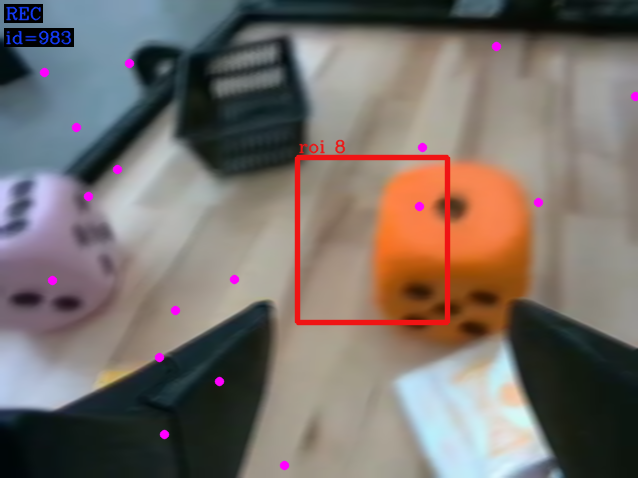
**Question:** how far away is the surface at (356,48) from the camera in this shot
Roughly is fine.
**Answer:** I'd estimate 51 cm.

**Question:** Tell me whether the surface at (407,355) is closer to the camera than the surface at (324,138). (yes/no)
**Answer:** Yes

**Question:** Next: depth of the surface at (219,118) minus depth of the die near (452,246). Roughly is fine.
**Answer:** Just about 25 cm.

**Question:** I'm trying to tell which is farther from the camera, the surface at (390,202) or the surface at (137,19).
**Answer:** That would be the surface at (137,19).

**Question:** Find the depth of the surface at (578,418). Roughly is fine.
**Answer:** Its depth is about 7 cm.

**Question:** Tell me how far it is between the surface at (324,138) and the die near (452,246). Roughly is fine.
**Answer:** approx 23 cm

